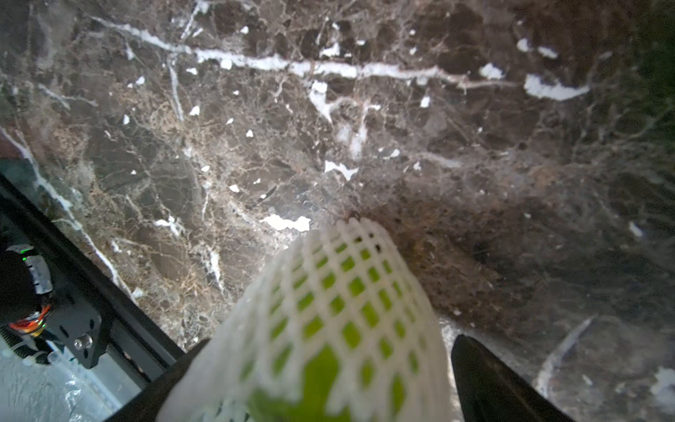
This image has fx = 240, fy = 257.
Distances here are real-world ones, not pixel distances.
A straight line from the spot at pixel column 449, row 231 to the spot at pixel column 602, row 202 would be 5.6 cm long.
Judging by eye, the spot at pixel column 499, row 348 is 11.2 cm from the camera.
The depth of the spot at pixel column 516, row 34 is 9.6 cm.
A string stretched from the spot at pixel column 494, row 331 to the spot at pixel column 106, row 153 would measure 28.8 cm.
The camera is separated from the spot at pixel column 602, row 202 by 9.3 cm.
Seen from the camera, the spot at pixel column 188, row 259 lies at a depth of 17.4 cm.
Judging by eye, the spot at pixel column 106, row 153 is 19.0 cm from the camera.
